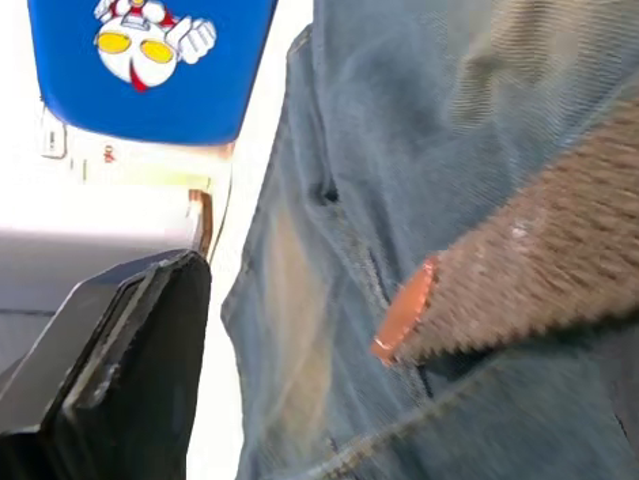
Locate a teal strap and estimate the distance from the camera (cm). There isn't a teal strap in this view.
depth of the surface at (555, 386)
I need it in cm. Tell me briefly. Around 10.0 cm.
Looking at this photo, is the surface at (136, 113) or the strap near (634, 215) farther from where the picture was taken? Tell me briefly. The surface at (136, 113) is more distant.
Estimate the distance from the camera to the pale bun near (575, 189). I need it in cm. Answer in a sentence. This image doesn't seem to have a pale bun in it.
